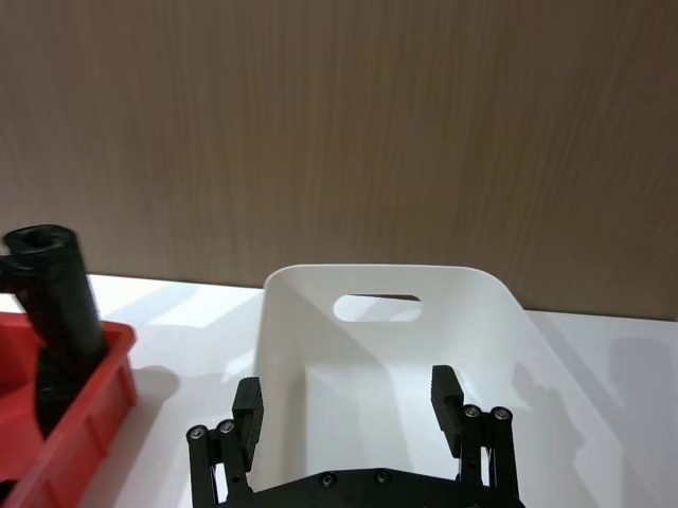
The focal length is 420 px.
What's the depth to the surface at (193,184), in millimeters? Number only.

441

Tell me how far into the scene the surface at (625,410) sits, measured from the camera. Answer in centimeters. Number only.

37.6

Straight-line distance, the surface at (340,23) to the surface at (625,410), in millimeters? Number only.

426

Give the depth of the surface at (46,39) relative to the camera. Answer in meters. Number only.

0.377

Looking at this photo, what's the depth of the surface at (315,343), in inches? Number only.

14.9

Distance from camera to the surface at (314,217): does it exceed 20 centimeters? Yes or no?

Yes.

